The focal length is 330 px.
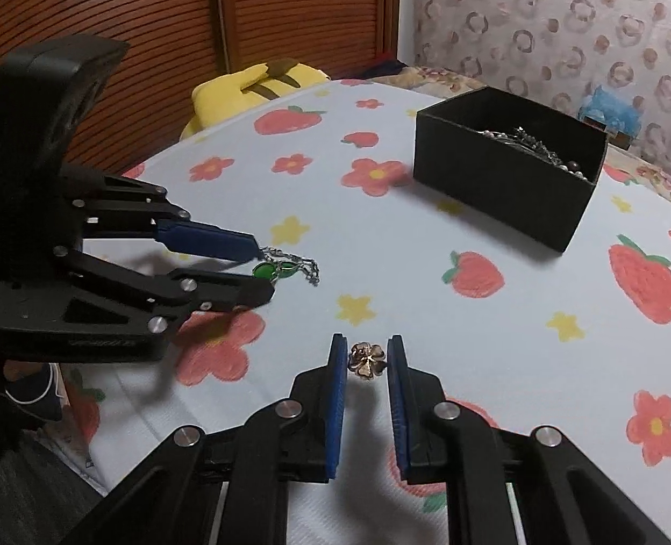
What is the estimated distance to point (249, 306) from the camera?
0.568 feet

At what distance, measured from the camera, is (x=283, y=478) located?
2.60 inches

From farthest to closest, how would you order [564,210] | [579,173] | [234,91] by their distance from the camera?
[234,91]
[579,173]
[564,210]

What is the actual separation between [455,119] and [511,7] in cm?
200.8

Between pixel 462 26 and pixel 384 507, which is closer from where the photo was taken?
pixel 384 507

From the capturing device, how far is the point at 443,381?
0.138m

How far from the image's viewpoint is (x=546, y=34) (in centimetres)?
125.4

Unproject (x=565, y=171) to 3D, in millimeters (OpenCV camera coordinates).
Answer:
(130, -58, 149)

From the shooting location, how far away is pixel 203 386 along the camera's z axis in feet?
0.477

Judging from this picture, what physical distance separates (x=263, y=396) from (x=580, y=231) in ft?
0.777

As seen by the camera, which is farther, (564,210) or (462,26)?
(462,26)

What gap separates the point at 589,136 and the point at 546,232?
12.7 cm

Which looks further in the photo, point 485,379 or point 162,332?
point 485,379

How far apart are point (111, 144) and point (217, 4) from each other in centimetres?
47.0

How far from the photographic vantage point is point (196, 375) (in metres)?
0.149

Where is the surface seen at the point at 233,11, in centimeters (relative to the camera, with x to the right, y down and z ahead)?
(-30.3, -70.9, 66.8)

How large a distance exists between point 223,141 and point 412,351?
0.974 feet

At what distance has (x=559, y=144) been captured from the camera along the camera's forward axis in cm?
23.3

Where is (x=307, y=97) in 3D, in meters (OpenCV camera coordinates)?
(-0.042, -0.236, 0.402)

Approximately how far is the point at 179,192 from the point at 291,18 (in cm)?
90.9

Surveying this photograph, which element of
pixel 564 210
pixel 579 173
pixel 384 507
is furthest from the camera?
pixel 579 173

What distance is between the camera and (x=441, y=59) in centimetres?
184.8

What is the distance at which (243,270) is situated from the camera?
19.5 cm
